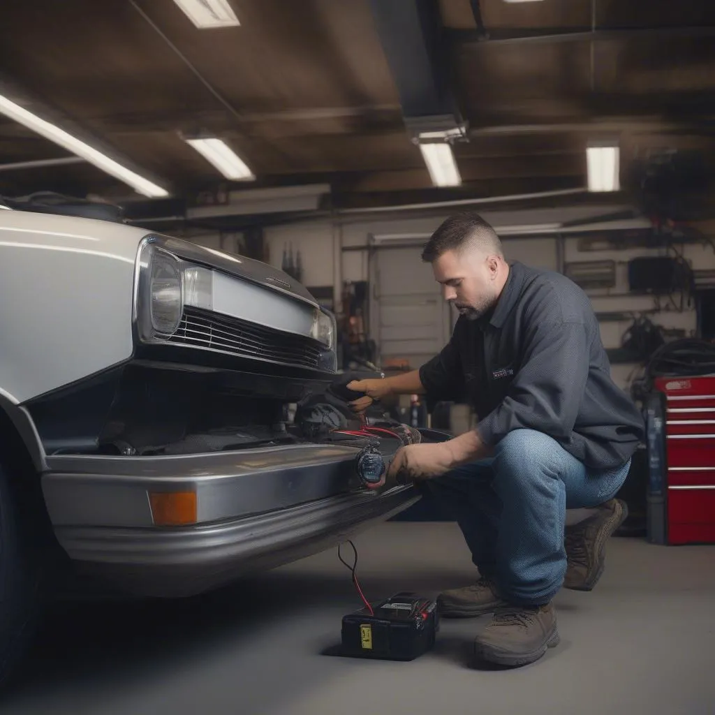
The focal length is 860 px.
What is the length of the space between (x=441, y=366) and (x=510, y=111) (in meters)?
4.27

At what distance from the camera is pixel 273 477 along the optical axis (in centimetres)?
176

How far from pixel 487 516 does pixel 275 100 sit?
14.7 ft

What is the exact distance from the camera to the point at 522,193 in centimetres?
827

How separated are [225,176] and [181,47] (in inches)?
114

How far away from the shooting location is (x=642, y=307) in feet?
25.6

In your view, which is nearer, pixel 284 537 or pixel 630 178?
pixel 284 537

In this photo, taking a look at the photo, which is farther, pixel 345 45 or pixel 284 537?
pixel 345 45

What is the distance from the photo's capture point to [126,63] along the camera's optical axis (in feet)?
18.2

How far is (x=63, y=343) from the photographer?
1640mm

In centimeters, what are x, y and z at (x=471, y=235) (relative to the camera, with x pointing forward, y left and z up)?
(236, -31, 33)

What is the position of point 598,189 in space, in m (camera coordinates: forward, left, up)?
(7.90, -2.22, 1.55)

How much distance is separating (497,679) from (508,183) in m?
6.97

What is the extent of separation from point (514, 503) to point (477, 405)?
625 millimetres

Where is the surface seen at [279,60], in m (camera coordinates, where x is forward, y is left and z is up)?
(5.47, 0.50, 1.90)

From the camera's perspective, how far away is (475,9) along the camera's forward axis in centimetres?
463

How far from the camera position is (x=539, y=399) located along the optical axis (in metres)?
2.06

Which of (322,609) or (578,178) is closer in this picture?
(322,609)

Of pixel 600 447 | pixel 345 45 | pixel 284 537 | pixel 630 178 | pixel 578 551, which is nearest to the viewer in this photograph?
pixel 284 537

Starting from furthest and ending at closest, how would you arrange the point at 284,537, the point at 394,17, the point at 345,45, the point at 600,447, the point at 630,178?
the point at 630,178, the point at 345,45, the point at 394,17, the point at 600,447, the point at 284,537

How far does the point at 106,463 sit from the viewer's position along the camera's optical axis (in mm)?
1577

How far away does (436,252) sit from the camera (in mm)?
2373

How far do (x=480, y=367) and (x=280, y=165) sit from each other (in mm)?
5990
